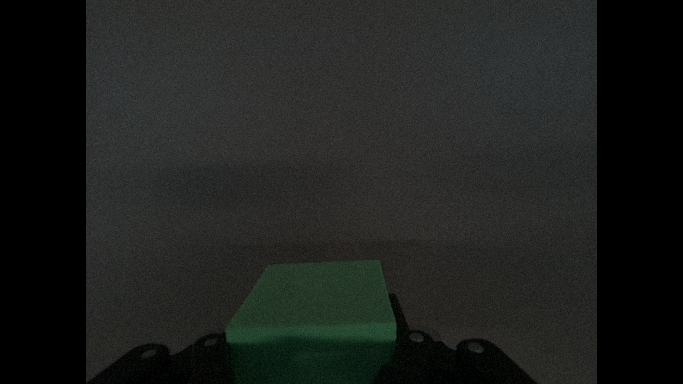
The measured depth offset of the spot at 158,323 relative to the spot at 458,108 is 0.05 m.
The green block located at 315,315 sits 0.11 m from the camera.
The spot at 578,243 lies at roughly 0.21 m from the camera.
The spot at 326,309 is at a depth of 0.11 m.
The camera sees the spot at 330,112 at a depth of 0.21 m.
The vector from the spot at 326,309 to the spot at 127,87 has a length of 0.21 m.
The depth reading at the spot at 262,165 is 0.22 m.
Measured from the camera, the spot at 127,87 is 0.21 m away.
